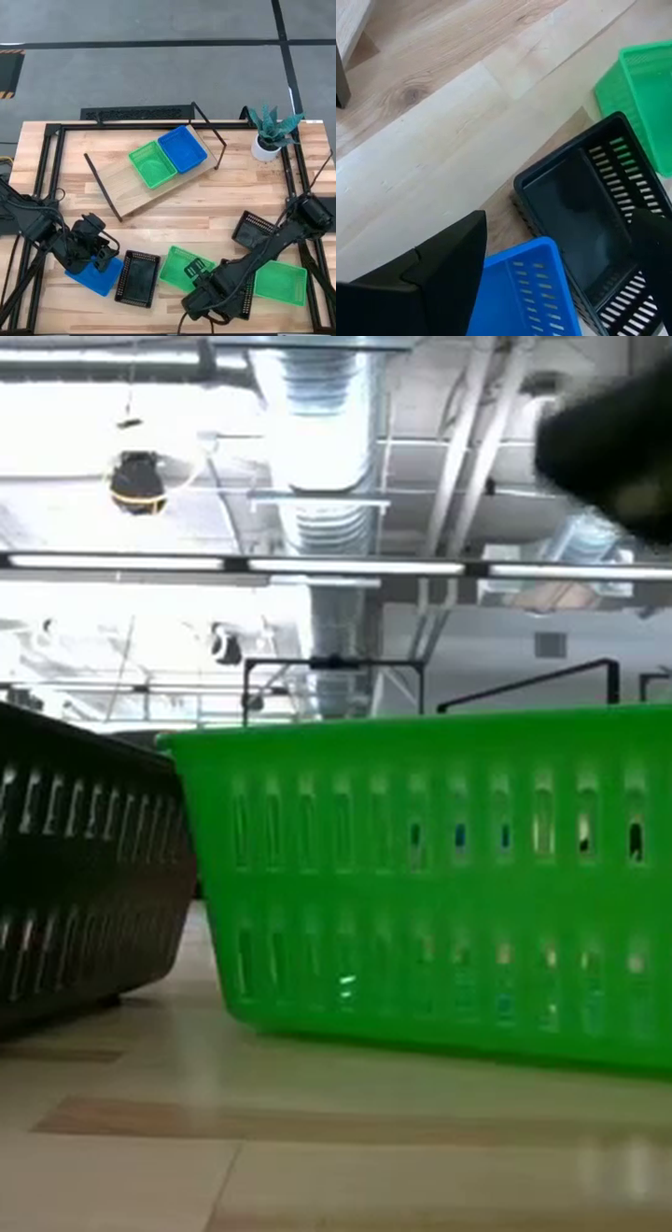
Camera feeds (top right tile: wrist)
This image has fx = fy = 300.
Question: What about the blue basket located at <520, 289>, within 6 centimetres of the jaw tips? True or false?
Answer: False.

